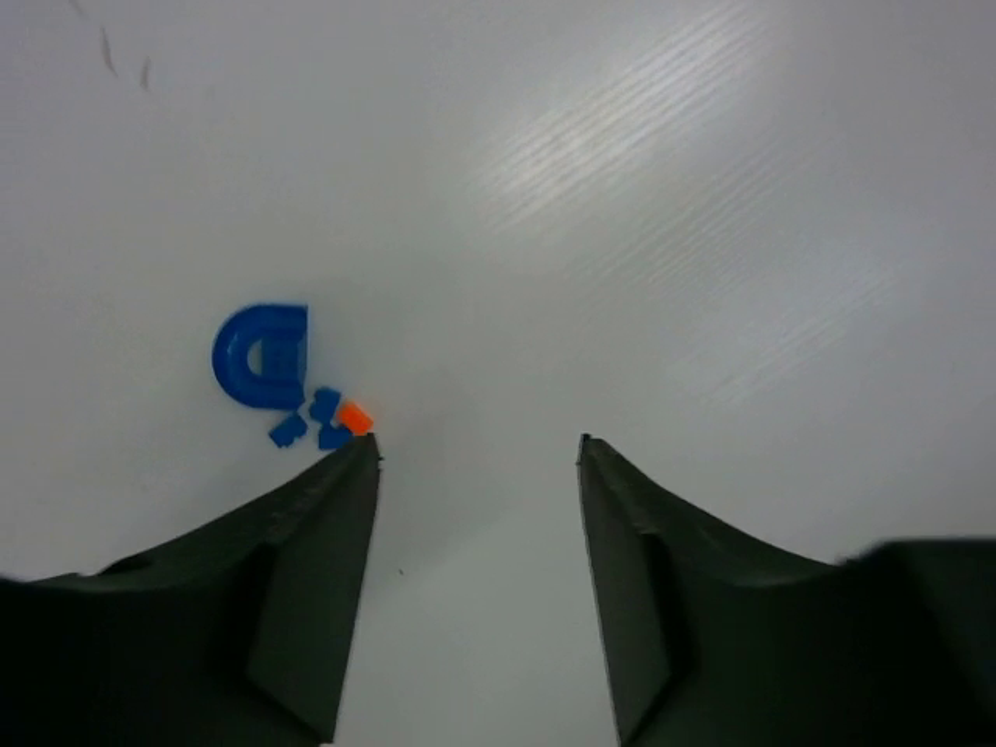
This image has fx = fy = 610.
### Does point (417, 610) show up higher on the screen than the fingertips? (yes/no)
no

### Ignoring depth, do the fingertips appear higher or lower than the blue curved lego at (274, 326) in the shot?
lower

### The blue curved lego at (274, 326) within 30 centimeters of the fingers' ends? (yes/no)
yes

